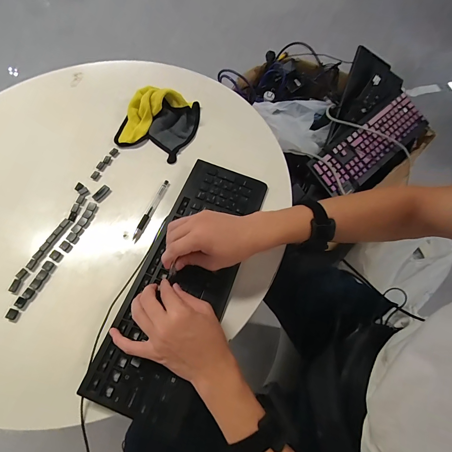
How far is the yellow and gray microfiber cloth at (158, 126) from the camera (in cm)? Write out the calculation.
Opposite edges: (127, 107), (197, 131)
Physical size ≈ 15.3 cm
Apparent size = √((197 - 127)² + (131 - 107)²) = 74 px
Focal length ≈ 290 px
Distance from the camera = focal length · physical size / apparent size = 290 · 15.3 / 74 = 60.0 cm
